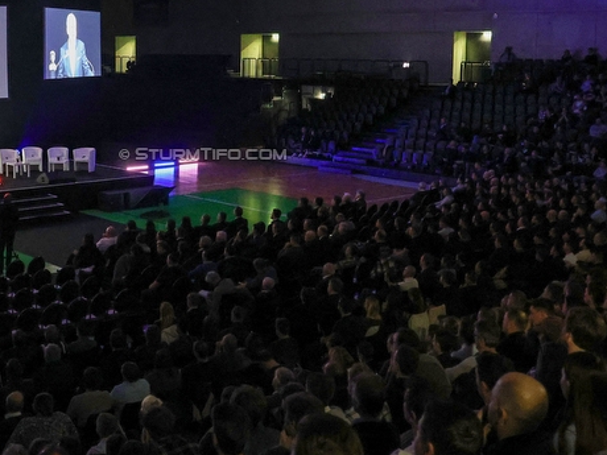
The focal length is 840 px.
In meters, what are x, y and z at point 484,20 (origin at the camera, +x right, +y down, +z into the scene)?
(5.33, -6.15, 25.16)

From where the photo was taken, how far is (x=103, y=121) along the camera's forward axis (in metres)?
23.3

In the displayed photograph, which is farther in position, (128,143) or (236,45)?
(236,45)

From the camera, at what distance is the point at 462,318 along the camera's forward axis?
7.31m

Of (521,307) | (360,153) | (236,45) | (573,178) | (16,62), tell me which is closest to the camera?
(521,307)

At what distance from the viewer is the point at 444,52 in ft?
85.8

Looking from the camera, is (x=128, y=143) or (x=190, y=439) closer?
(x=190, y=439)

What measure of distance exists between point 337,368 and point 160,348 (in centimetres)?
161

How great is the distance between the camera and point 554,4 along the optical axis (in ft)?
78.1

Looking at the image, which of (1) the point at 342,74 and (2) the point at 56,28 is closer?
(2) the point at 56,28

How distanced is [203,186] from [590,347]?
16858mm

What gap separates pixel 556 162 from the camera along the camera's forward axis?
18.6 meters

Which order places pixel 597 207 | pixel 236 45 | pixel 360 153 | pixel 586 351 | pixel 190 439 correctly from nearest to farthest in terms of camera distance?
pixel 586 351
pixel 190 439
pixel 597 207
pixel 360 153
pixel 236 45

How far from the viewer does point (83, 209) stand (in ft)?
57.7

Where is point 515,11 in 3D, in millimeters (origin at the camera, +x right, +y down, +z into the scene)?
(6054, -6251, 24544)

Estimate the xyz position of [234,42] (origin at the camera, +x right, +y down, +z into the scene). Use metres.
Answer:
(-2.58, -6.91, 30.83)

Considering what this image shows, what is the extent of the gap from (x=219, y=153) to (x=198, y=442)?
70.5 ft

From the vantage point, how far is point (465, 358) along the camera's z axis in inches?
230

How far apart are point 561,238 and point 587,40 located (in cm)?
1501

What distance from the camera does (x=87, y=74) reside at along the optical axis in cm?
2233

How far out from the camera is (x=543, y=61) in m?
23.4

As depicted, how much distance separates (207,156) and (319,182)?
5026 mm

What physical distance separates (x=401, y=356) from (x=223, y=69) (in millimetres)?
22894
